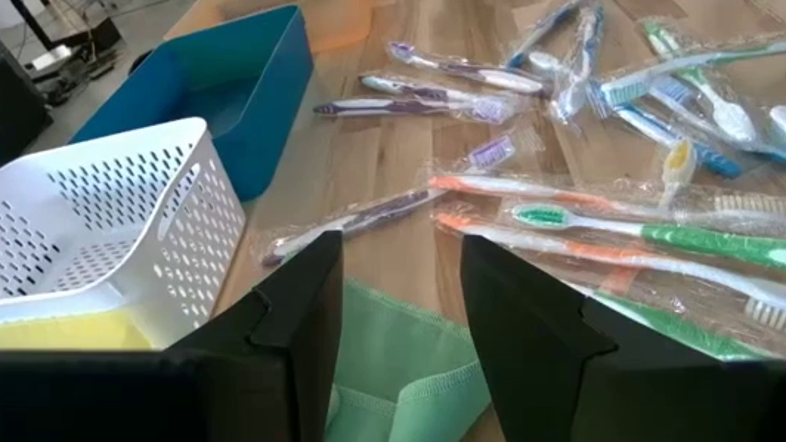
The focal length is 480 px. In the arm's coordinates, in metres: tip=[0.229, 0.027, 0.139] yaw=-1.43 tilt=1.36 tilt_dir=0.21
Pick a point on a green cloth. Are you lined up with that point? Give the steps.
Green cloth: at (411, 391)
Spot straight below the gripper: below the picture
Gap right in the picture ≈ -0.021 m
Gap up in the picture ≈ 0.038 m
Picture right, in the arm's axes = (cos(yaw), sin(yaw)) = (cos(-1.43), sin(-1.43)) = (0.140, -0.990)
Picture up, in the arm's axes = (-sin(yaw), cos(yaw)) = (0.990, 0.140)
Move = gap right × picture right + gap up × picture up = -0.021 × (0.140, -0.990) + 0.038 × (0.990, 0.140) = (0.035, 0.026) m
Target = tip + move = (0.229, 0.027) + (0.035, 0.026) = (0.264, 0.053) m
Length of the move = √(0.035² + 0.026²) = 0.044 m
Lined up (within 0.02 m)? 0.044 ≥ 0.02, so no
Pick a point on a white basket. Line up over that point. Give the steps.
White basket: at (107, 229)
Spot straight below the gripper: below the picture
Gap right in the picture ≈ -0.269 m
Gap up in the picture ≈ 0.234 m
Picture right, in the arm's axes = (cos(yaw), sin(yaw)) = (cos(-1.43), sin(-1.43)) = (0.140, -0.990)
Picture up, in the arm's axes = (-sin(yaw), cos(yaw)) = (0.990, 0.140)
Move = gap right × picture right + gap up × picture up = -0.269 × (0.140, -0.990) + 0.234 × (0.990, 0.140) = (0.194, 0.299) m
Target = tip + move = (0.229, 0.027) + (0.194, 0.299) = (0.423, 0.326) m
Length of the move = √(0.194² + 0.299²) = 0.356 m
Already lined up (within 0.02 m)? 0.356 ≥ 0.02, so no
